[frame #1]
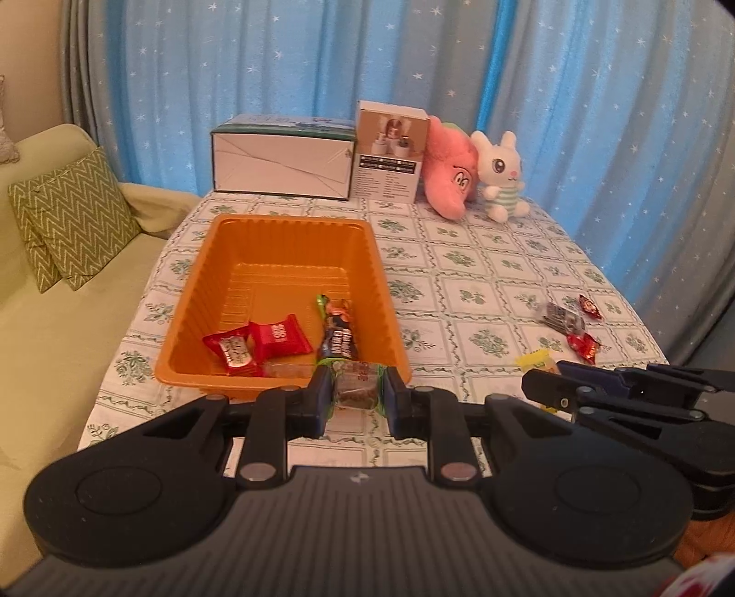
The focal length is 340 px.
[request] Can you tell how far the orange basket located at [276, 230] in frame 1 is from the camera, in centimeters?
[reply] 44.9
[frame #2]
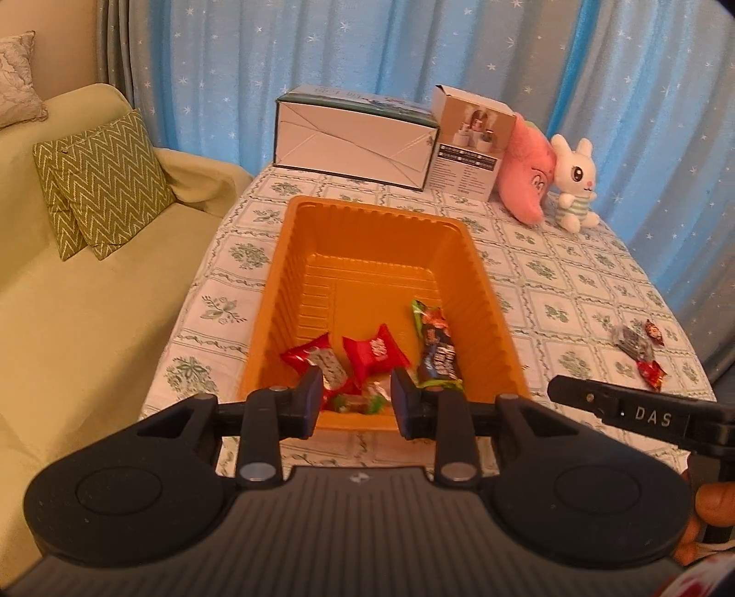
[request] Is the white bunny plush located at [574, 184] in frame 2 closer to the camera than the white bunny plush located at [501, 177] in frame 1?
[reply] yes
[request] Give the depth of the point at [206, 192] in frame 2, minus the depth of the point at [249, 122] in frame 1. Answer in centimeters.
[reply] 37.8
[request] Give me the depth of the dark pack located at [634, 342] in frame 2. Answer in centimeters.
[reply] 36.3
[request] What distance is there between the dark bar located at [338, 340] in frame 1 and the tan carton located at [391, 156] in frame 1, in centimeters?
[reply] 41.6
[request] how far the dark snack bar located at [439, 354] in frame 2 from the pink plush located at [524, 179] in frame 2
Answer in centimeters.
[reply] 43.9
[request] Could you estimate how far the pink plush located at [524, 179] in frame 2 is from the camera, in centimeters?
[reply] 56.6
